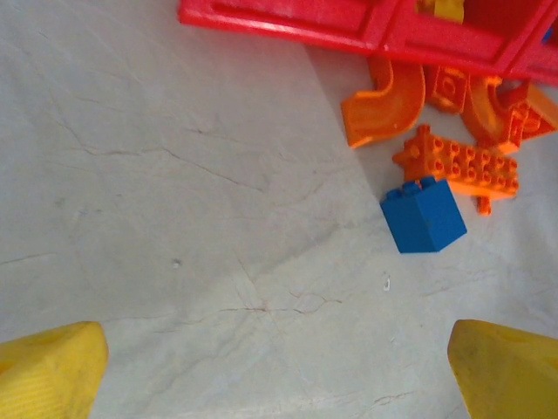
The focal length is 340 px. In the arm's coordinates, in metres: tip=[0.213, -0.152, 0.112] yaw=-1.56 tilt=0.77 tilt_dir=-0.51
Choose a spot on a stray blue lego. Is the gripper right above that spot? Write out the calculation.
Stray blue lego: pixel (424, 216)
Where the gripper would land: (196, 312)
Gap right in the picture ≈ 0.127 m
Gap up in the picture ≈ 0.053 m
Picture right, in the arm's axes = (cos(yaw), sin(yaw)) = (cos(-1.56), sin(-1.56)) = (0.011, -1.000)
Picture up, in the arm's axes = (-sin(yaw), cos(yaw)) = (1.000, 0.011)
Move = gap right × picture right + gap up × picture up = 0.127 × (0.011, -1.000) + 0.053 × (1.000, 0.011) = (0.054, -0.126) m
Goal = tip + move = (0.213, -0.152) + (0.054, -0.126) = (0.267, -0.278) m
Length of the move = √(0.054² + (-0.126)²) = 0.137 m
Lined up (within 0.02 m)? 0.137 ≥ 0.02, so no
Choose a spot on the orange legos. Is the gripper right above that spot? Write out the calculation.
Orange legos: pixel (458, 166)
Where the gripper would land: (196, 312)
Gap right in the picture ≈ 0.171 m
Gap up in the picture ≈ 0.091 m
Picture right, in the arm's axes = (cos(yaw), sin(yaw)) = (cos(-1.56), sin(-1.56)) = (0.011, -1.000)
Picture up, in the arm's axes = (-sin(yaw), cos(yaw)) = (1.000, 0.011)
Move = gap right × picture right + gap up × picture up = 0.171 × (0.011, -1.000) + 0.091 × (1.000, 0.011) = (0.093, -0.170) m
Goal = tip + move = (0.213, -0.152) + (0.093, -0.170) = (0.306, -0.322) m
Length of the move = √(0.093² + (-0.170)²) = 0.194 m
Lined up (within 0.02 m)? 0.194 ≥ 0.02, so no
